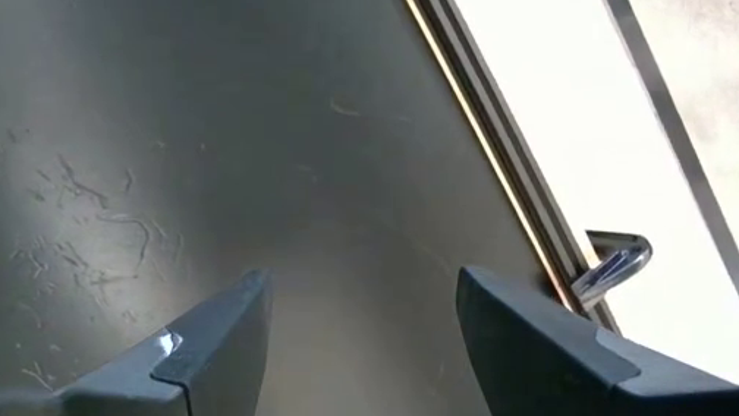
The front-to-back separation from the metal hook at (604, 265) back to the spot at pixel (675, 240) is 111 cm.
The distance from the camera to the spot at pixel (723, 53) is 157 cm.
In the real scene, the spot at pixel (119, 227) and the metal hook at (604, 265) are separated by 36 cm, point to point.
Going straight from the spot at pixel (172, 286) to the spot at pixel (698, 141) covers 169 cm.
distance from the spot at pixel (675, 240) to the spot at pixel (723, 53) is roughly 61 cm
